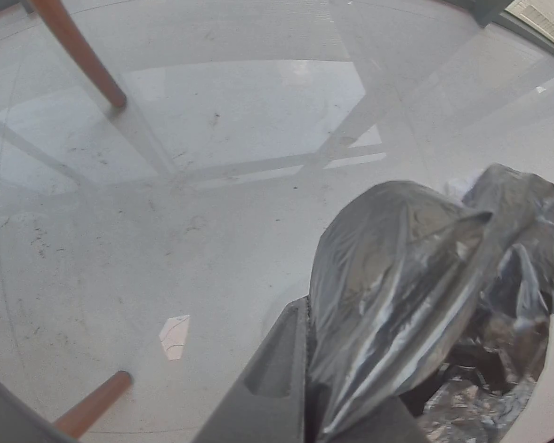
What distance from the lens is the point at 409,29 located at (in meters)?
0.481

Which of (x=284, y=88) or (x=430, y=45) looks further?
(x=430, y=45)

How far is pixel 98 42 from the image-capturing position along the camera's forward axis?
0.336 metres

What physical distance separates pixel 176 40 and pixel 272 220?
379 mm

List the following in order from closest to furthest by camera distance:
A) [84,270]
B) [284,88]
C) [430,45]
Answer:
[84,270] < [284,88] < [430,45]

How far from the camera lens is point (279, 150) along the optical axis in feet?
1.262

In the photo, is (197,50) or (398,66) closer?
(197,50)

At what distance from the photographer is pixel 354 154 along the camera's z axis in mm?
409

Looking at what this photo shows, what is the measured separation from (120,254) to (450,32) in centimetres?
104.0

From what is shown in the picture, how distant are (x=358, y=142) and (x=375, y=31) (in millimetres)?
335

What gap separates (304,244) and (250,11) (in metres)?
0.484

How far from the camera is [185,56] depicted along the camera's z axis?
36.7 cm

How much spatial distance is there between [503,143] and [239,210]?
74.8 centimetres

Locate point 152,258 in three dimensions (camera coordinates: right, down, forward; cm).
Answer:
(-17.6, 5.7, 33.5)

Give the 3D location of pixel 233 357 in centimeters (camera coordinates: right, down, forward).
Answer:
(-6.4, 19.7, 33.9)

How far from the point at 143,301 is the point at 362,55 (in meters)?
0.619

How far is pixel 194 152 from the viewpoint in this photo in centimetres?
36.0

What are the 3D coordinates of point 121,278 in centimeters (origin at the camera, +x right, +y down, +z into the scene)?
(-22.1, 8.7, 32.4)

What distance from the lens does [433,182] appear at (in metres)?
0.438

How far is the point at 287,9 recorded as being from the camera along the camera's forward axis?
415 mm

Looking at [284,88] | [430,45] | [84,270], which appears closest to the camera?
[84,270]

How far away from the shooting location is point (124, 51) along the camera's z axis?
0.346 m

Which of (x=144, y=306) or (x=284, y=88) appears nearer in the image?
(x=144, y=306)
